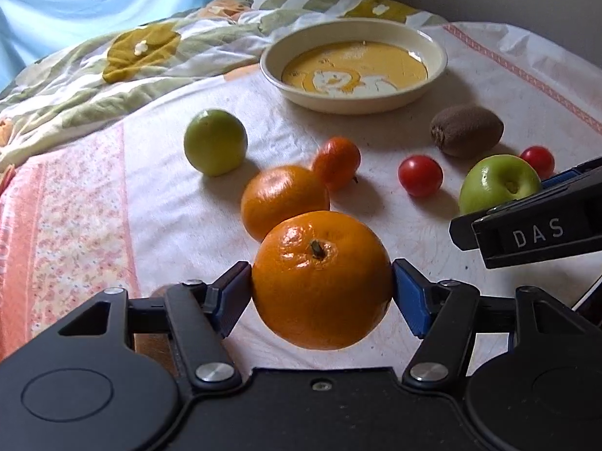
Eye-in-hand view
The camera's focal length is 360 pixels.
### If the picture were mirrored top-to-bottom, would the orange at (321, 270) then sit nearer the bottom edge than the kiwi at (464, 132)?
no

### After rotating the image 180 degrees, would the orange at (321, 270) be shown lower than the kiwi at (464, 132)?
no

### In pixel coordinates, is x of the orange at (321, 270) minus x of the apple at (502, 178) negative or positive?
negative

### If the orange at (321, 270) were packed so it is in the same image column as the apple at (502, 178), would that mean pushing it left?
no

